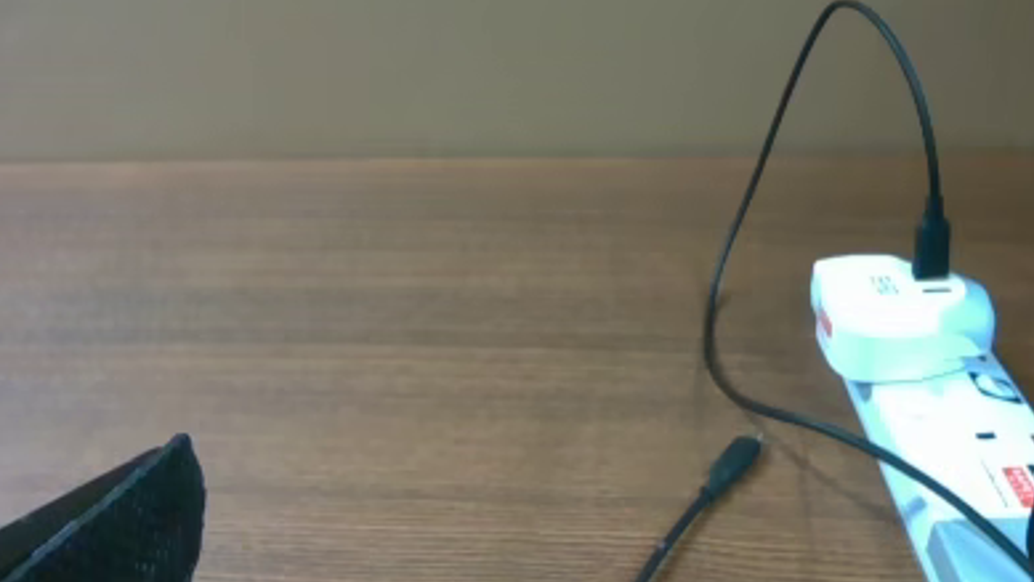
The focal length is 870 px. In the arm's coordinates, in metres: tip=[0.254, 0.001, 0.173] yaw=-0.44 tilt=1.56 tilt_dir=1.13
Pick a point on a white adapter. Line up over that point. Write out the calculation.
White adapter: pixel (905, 333)
Going straight down, the gripper lands: below the image
Error right in the image ≈ 0.110 m
Error up in the image ≈ 0.211 m
Image right, in the arm's axes = (cos(yaw), sin(yaw)) = (cos(-0.44), sin(-0.44)) = (0.905, -0.426)
Image up, in the arm's axes = (-sin(yaw), cos(yaw)) = (0.426, 0.905)
Move = error right × image right + error up × image up = 0.110 × (0.905, -0.426) + 0.211 × (0.426, 0.905) = (0.189, 0.144) m
Goal = tip + move = (0.254, 0.001) + (0.189, 0.144) = (0.443, 0.145) m
Distance to move = √(0.189² + 0.144²) = 0.238 m
Lined up before moving (within 0.02 m)? 0.238 ≥ 0.02, so no
